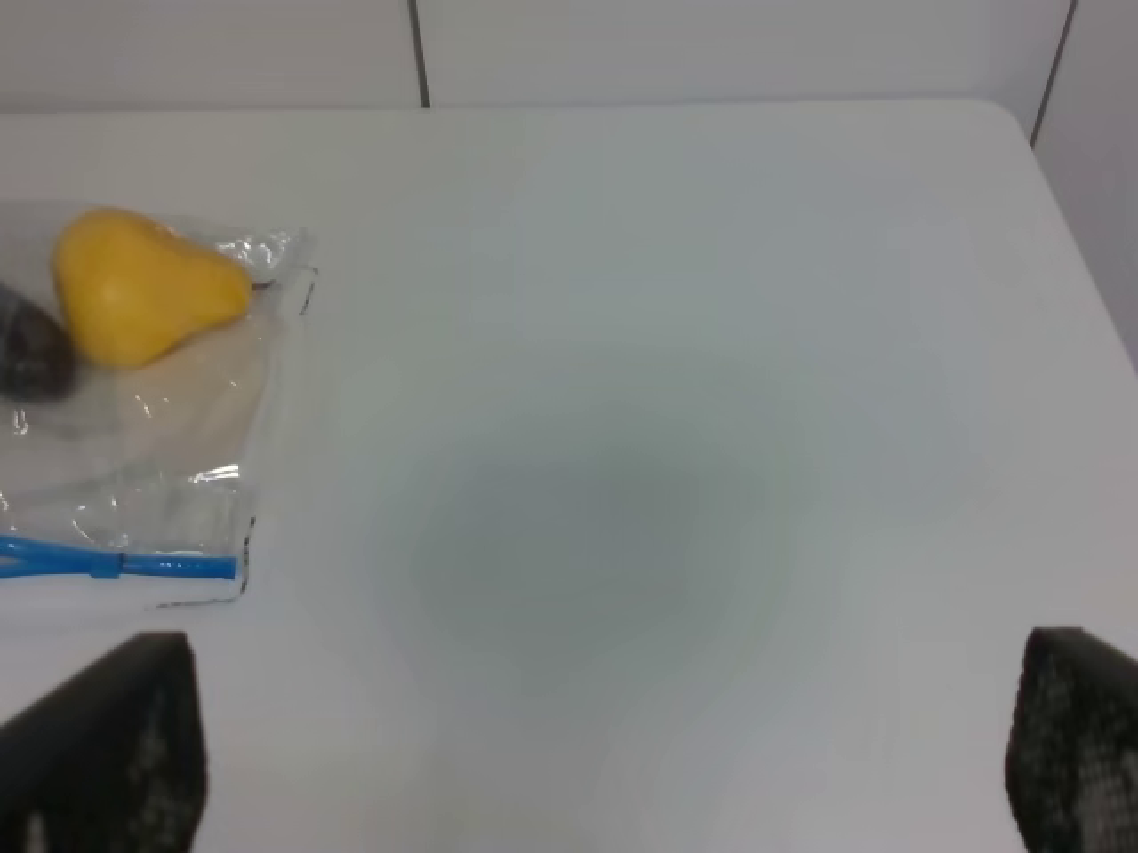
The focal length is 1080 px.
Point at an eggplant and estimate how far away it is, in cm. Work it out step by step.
Position in the image: (34, 347)
Endpoints: (39, 308), (39, 400)
Apparent size = 400 - 308 = 92 px
Physical size ≈ 4.5 cm
Distance from the camera = focal length × physical size / apparent size = 1080 × 4.5 / 92 = 52.8 cm
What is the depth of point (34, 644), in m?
0.43
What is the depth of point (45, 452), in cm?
49.3
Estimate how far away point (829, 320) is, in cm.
54.7
